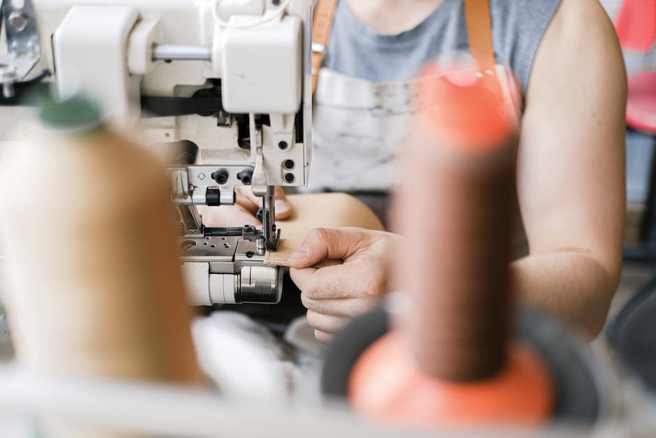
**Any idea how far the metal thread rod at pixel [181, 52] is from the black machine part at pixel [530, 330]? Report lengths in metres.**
Around 0.51 metres.

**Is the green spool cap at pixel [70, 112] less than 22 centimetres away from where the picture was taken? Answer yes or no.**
no

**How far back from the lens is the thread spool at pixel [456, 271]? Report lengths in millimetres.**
Its depth is about 427 millimetres.

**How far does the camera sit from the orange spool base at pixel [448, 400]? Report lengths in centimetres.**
It's 45 centimetres away.

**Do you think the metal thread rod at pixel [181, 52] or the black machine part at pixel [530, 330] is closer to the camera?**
The nearer one is the black machine part.

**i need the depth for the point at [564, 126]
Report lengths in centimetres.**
Its depth is about 123 centimetres.

